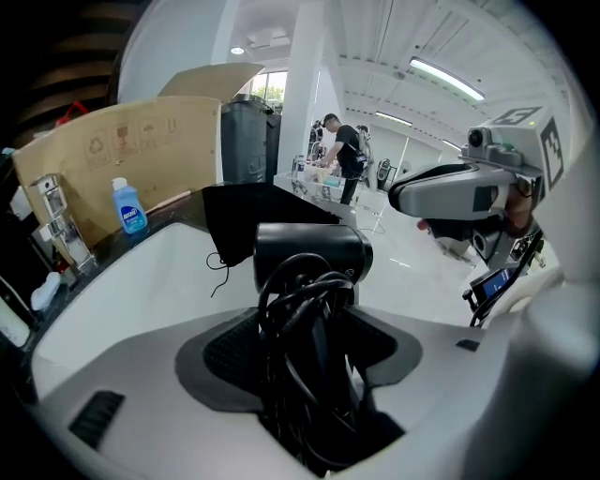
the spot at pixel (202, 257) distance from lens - 8.7 inches
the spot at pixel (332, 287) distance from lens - 4.0 inches
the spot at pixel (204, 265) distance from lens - 8.5 inches
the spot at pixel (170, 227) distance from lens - 9.3 inches
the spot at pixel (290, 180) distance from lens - 33.6 inches
